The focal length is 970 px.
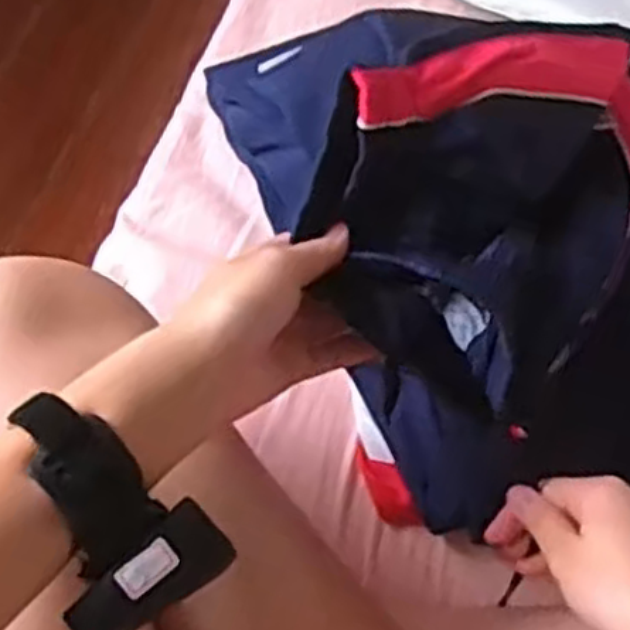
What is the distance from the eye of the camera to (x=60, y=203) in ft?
4.12

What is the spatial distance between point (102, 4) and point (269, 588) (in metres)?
1.06

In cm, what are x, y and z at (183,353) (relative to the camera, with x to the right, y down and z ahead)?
(-5.6, 1.6, 40.6)

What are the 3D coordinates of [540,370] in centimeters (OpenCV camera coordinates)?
(11.0, 2.8, 48.7)

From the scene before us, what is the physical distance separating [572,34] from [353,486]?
0.29 m

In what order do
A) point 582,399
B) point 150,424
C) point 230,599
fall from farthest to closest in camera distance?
point 582,399 → point 230,599 → point 150,424

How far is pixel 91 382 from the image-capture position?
0.39 meters

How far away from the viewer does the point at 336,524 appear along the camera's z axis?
23.85 inches

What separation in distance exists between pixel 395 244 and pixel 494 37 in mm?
125

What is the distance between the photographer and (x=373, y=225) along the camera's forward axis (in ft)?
1.56

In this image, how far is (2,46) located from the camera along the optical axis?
1.36 m

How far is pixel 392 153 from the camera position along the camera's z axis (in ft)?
1.51

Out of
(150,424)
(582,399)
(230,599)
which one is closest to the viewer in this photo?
(150,424)

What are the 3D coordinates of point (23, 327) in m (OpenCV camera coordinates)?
(-0.135, 0.006, 0.439)

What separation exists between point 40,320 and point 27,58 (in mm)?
1012

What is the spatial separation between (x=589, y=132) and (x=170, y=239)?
0.908ft

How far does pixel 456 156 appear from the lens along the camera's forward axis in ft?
1.54

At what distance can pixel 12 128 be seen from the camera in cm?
130.8

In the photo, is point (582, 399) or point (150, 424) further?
point (582, 399)

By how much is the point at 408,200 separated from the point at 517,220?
5.9cm

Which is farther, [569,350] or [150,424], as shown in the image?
[569,350]

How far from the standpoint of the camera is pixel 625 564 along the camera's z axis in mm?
437
